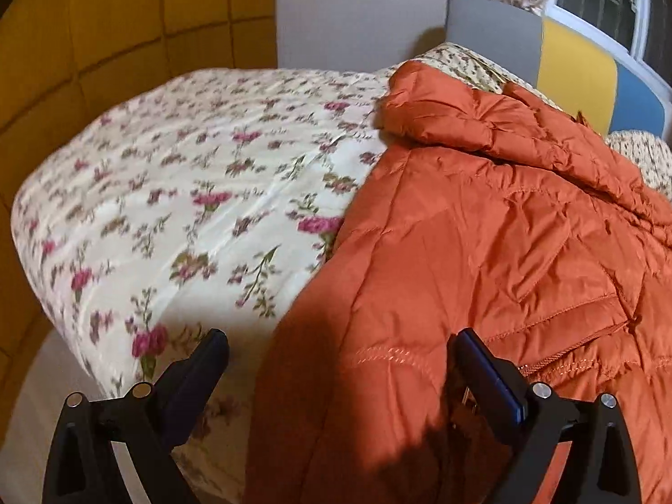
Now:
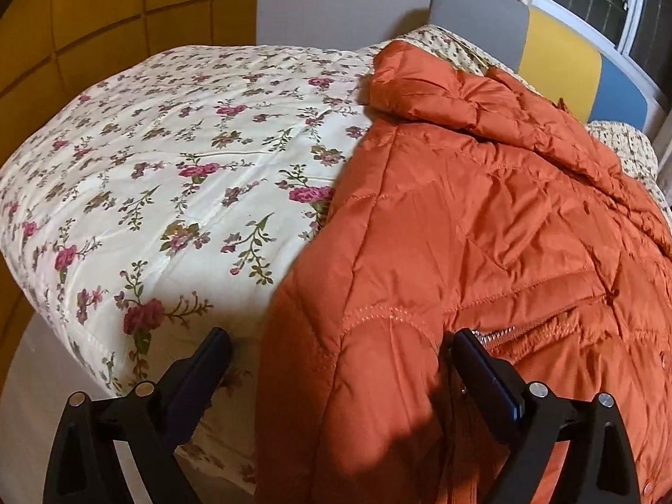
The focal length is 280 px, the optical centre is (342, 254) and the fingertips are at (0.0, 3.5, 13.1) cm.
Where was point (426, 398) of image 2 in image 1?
[422, 437]
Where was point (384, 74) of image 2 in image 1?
[398, 96]
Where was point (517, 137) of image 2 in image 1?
[535, 156]
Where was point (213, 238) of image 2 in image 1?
[221, 269]
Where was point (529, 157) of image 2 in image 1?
[548, 177]
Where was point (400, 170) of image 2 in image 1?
[410, 199]
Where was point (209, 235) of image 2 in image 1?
[217, 265]
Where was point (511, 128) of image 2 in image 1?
[528, 148]
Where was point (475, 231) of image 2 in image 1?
[489, 262]
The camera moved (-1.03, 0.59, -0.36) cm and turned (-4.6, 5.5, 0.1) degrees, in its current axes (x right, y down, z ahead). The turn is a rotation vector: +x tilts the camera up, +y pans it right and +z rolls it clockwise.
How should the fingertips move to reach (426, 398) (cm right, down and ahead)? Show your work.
Same point in image 1: (422, 437)
Lens distortion: too large to triangulate
Depth ≈ 8.6 cm
Right of the camera ≈ 3.0 cm
Down from the camera ≈ 5.0 cm
From the fingertips = (right, down, depth) − fingertips = (3.0, 5.0, 8.6) − (0.0, 3.5, 13.1) = (3.0, 1.5, -4.5) cm
Between the fingers? maybe
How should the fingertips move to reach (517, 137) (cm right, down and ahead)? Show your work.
Same point in image 1: (535, 156)
Lens distortion: too large to triangulate
Depth ≈ 19.0 cm
Right of the camera ≈ 15.2 cm
Down from the camera ≈ -10.1 cm
From the fingertips = (right, down, depth) − fingertips = (15.2, -10.1, 19.0) − (0.0, 3.5, 13.1) = (15.2, -13.6, 5.9) cm
Between the fingers? no
